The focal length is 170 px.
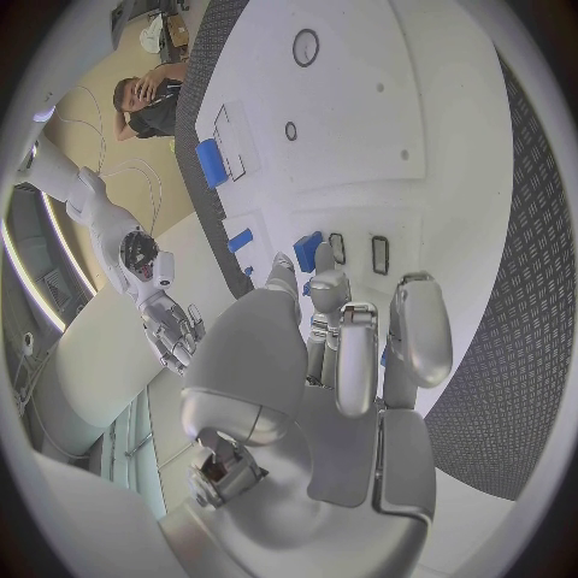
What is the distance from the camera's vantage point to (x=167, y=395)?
118.1 cm

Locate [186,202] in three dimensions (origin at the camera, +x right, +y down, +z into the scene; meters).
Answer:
(-0.869, -0.573, 1.109)

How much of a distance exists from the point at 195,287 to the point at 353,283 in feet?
5.033

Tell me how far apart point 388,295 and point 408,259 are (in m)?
0.031

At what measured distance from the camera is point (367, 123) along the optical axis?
0.213 feet

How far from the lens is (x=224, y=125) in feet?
0.441

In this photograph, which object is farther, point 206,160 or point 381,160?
point 206,160

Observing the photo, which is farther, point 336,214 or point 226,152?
point 226,152

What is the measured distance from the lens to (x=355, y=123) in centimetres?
6.9

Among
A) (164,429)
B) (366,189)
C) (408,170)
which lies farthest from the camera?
(164,429)

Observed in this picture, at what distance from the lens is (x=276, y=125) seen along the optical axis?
4.29 inches

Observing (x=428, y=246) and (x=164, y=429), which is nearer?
(x=428, y=246)

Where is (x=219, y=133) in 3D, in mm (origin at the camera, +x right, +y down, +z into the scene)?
(-84, -147, 147)

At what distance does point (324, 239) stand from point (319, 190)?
0.033 metres

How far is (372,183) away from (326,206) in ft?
0.132

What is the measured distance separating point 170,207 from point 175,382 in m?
1.289

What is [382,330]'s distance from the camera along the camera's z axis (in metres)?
0.141

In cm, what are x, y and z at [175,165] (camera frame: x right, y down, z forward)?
(-93.3, -79.6, 97.0)

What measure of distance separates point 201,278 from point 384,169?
157.4 centimetres

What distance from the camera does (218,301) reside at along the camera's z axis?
157.5 cm

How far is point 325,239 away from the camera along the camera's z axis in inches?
5.31

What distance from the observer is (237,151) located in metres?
0.141

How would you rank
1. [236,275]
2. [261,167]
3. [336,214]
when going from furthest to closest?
[236,275], [261,167], [336,214]
